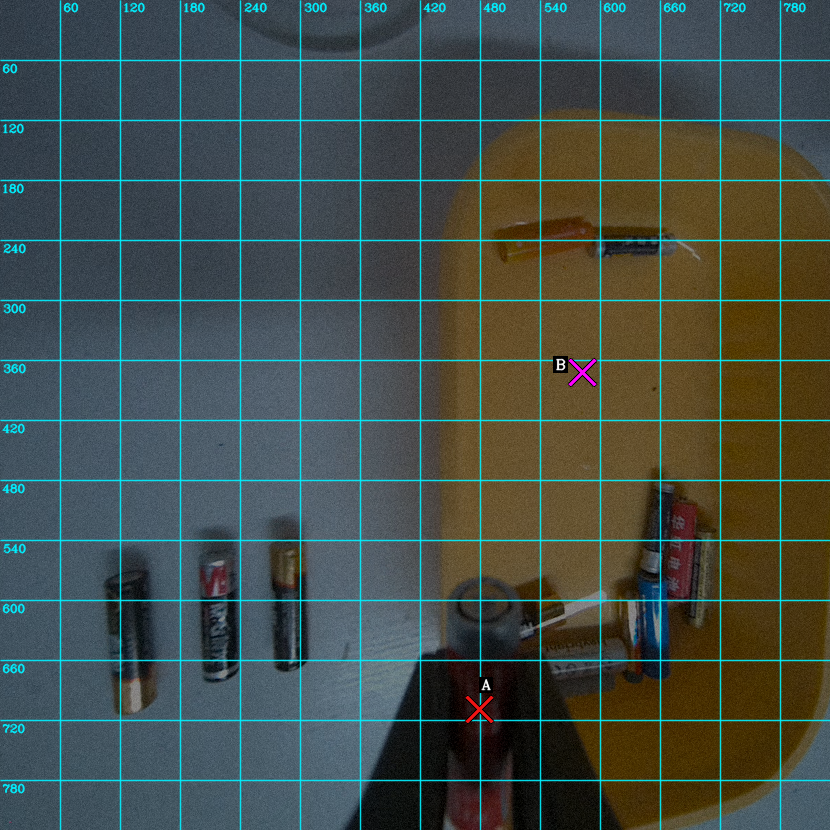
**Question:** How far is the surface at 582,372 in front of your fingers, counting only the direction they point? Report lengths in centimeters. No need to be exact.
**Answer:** roughly 15 centimeters

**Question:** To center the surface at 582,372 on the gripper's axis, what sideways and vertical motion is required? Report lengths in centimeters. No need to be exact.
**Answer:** right 5 centimeters, up 0 centimeters

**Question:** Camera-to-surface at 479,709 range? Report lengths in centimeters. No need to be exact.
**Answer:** roughly 8 centimeters

